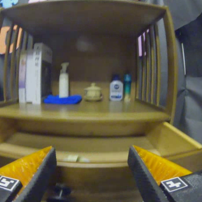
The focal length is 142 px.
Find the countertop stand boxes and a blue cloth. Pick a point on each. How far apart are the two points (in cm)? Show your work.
Countertop stand boxes: pixel (35, 72), depth ≈ 51.7 cm
Blue cloth: pixel (62, 99), depth ≈ 55.5 cm
Offset in the image plane ≈ 15.9 cm
Depth offset = 55.5 - 51.7 = 3.8 cm
Distance = sqrt(offset in the image plane^2 + depth offset^2) = sqrt(15.9^2 + 3.8^2) = 16.3 cm
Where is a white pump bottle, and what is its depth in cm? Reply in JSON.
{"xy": [64, 81], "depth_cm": 64.5}
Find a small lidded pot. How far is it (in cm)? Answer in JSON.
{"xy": [93, 92], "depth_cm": 62.0}
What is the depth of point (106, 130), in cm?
46.9
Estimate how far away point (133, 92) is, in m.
0.690
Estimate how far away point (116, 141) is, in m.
0.439
